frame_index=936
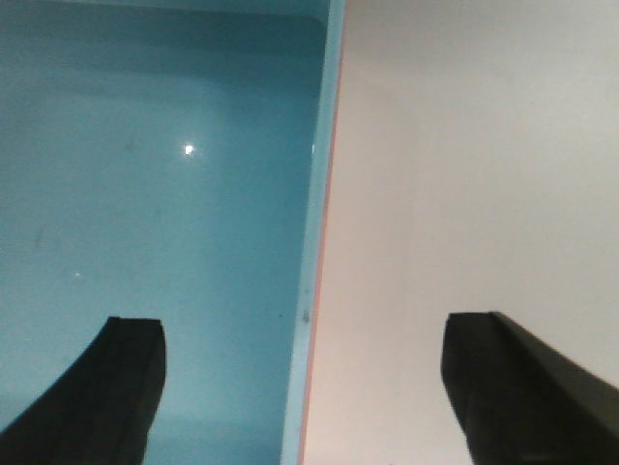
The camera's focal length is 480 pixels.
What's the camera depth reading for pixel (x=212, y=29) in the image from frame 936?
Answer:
259 mm.
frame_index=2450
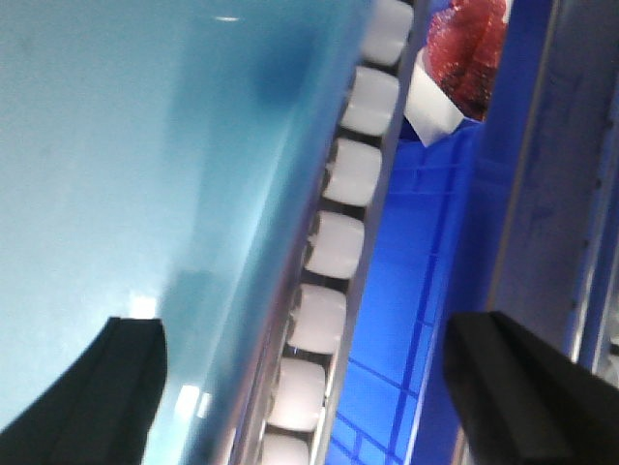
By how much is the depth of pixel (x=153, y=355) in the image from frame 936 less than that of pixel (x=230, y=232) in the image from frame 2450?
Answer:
137 mm.
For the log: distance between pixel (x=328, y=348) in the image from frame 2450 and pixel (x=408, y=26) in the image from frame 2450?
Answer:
163 mm.
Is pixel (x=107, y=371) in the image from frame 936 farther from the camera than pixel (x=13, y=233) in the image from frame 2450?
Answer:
No.
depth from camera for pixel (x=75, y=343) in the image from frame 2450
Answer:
215 mm.
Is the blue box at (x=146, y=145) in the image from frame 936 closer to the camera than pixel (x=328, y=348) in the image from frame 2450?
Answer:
No.
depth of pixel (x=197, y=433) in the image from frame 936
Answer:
226 mm.
